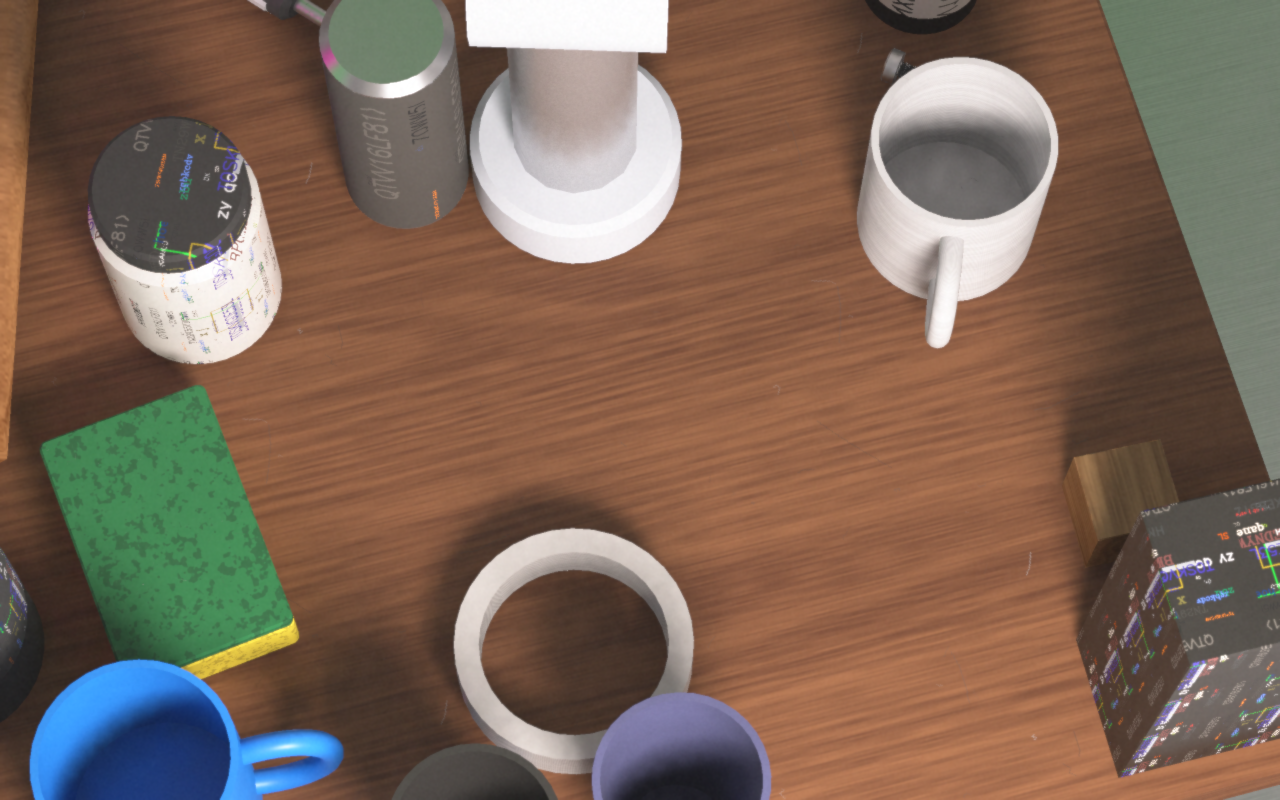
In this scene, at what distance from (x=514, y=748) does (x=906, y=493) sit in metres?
0.20

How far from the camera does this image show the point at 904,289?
131.0 centimetres

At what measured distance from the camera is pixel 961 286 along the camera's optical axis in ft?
4.25

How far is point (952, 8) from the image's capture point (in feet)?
4.39

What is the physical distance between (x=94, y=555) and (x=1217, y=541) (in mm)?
446

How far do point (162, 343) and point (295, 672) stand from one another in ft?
0.48

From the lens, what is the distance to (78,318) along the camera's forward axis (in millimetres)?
1304

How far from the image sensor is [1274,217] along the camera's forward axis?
203.5 cm

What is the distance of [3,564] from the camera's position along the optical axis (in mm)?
1173

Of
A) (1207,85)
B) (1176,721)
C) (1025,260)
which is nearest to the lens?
(1176,721)

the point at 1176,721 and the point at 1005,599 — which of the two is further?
the point at 1005,599

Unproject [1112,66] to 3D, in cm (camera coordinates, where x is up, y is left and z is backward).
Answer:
(14.6, -20.7, -134.9)

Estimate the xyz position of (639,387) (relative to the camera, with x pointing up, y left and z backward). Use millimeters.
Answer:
(5, 0, -1295)

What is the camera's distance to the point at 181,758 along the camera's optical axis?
1.23 meters

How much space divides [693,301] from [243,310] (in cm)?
19.1

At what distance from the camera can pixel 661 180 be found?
1291 millimetres

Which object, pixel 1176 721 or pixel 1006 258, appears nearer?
pixel 1176 721
